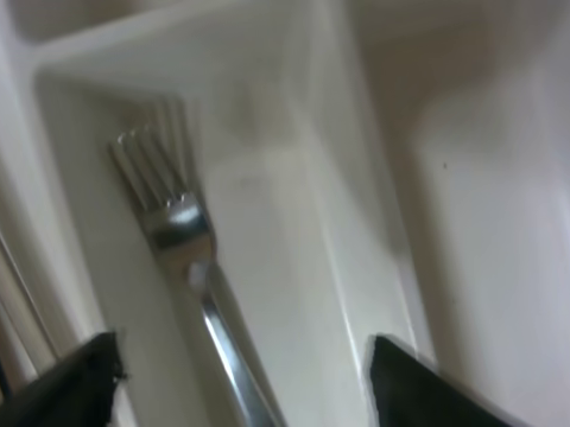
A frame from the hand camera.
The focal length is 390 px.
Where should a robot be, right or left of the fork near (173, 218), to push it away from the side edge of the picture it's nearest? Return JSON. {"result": "left"}
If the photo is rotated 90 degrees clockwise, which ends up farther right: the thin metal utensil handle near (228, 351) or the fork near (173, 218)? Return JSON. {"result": "the fork"}
